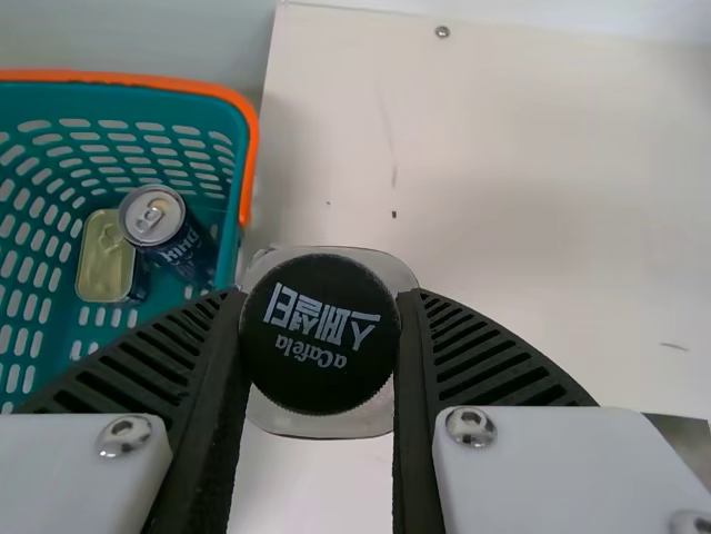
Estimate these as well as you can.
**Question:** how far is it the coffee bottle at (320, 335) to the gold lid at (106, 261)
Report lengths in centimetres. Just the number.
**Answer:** 42.4

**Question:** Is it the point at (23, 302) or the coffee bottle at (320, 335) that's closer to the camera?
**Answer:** coffee bottle at (320, 335)

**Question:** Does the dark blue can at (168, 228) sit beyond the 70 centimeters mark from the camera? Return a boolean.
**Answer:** false

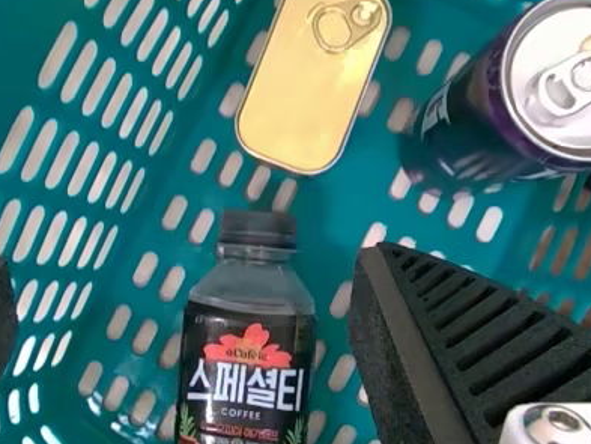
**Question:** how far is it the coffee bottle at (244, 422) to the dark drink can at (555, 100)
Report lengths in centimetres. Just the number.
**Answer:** 18.2

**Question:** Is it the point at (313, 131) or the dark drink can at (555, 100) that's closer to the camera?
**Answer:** dark drink can at (555, 100)

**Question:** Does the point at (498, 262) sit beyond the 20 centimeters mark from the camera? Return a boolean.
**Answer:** true

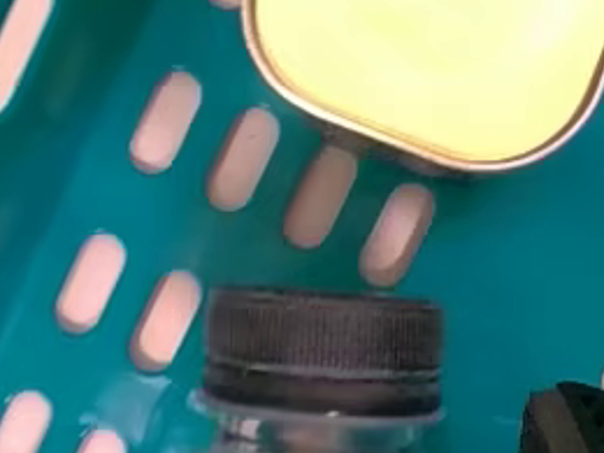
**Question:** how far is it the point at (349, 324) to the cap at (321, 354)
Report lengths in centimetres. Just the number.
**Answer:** 0.6

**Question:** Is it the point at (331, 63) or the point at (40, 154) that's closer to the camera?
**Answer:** point at (331, 63)

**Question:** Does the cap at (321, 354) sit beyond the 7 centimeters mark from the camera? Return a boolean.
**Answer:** true

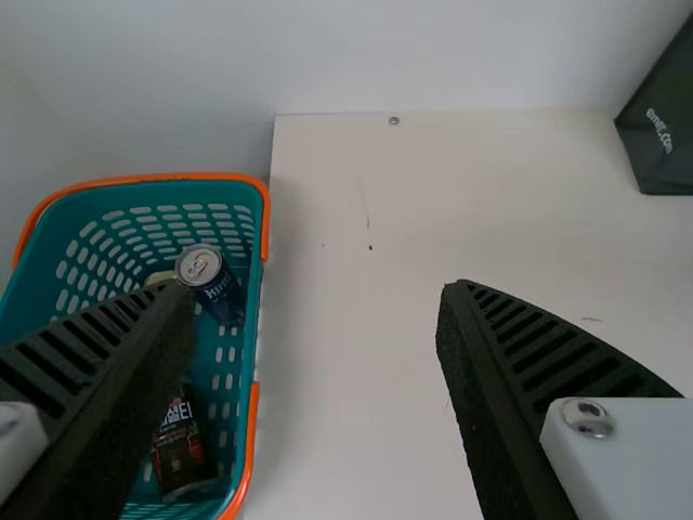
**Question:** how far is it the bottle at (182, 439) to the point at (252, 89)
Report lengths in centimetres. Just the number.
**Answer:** 44.9

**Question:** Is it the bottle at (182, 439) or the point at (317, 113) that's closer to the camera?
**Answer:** bottle at (182, 439)

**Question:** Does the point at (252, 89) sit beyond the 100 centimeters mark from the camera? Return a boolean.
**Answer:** false

